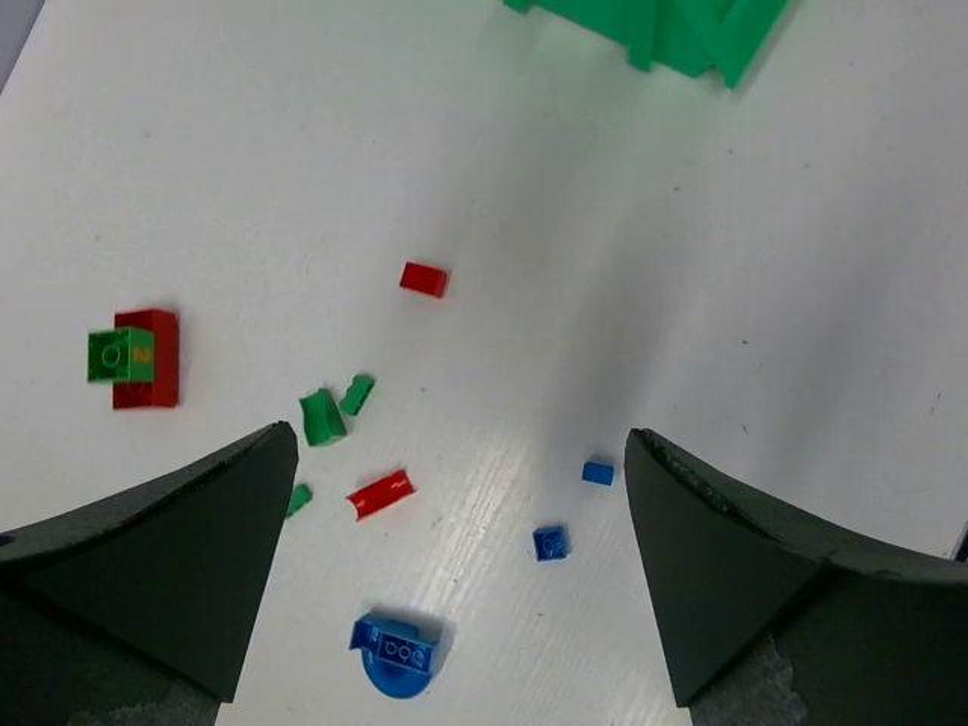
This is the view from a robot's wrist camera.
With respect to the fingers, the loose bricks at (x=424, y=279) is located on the left.
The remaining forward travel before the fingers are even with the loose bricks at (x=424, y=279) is 18.1 cm.
